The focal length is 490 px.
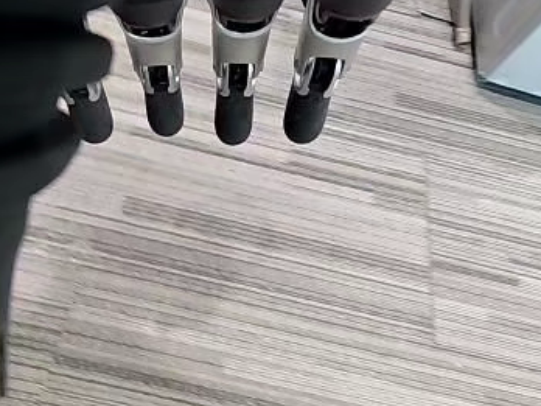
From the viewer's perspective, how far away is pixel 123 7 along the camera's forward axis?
0.379 feet

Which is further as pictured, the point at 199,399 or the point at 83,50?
the point at 199,399

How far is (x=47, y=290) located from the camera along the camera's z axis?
1.815ft

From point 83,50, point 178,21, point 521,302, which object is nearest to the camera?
point 83,50

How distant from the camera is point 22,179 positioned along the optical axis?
0.06 meters

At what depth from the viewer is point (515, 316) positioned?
0.69 meters

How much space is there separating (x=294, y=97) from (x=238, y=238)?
1.586ft

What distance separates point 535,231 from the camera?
773mm

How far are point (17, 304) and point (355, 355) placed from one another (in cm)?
40.8

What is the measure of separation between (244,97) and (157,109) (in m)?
0.03

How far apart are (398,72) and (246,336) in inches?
20.90

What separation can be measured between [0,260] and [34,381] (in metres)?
0.53

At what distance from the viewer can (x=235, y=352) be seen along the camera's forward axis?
576 mm

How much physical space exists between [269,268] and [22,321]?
0.31 m

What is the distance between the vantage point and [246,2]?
11.1 centimetres

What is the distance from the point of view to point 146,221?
62.6 centimetres

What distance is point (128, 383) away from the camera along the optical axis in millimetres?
529

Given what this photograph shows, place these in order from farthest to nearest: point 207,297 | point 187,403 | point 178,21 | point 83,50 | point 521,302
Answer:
1. point 521,302
2. point 207,297
3. point 187,403
4. point 178,21
5. point 83,50

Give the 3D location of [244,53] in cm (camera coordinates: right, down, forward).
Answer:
(-0.8, -4.7, 15.5)

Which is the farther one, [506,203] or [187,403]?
[506,203]

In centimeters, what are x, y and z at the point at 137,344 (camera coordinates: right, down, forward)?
(-15.5, 16.5, 55.1)

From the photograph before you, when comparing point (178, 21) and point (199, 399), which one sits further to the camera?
point (199, 399)

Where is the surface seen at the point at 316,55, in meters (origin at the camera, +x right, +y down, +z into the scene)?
(0.013, -0.043, 0.146)
